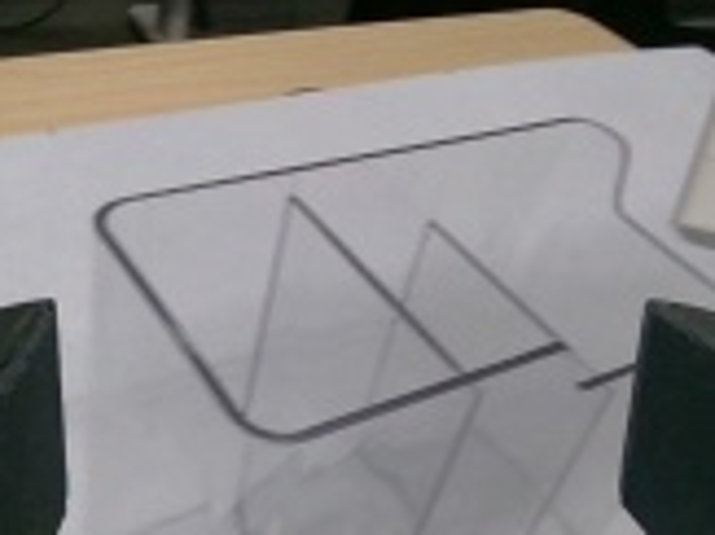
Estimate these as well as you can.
[request] How far away from the viewer does the spot at (493,256) sit, in meters? Number only.
[reply] 0.240
[request] Camera-to-spot at (699,436) range, in meters? Number only.
[reply] 0.095
[request] Depth-wise, which is further back, the spot at (607,195) or the spot at (160,243)?
[reply] spot at (607,195)
[request] what is distance of the spot at (541,436) to the camera
I need it in meters. Number only.
[reply] 0.180
[request] Quick sanity check: the spot at (243,252) more than 0.08 m out from the camera? Return a boolean.
[reply] True
[request] What's the spatial distance between the spot at (243,252) and the spot at (493,256), in meters? Number only.
[reply] 0.075
[request] I'm wondering how far the spot at (160,243) is from the spot at (673,260). I need it in meters. Number only.
[reply] 0.116
[request] Checking: how far is the spot at (541,436) from the spot at (699,436), in meters? Number only.
[reply] 0.086
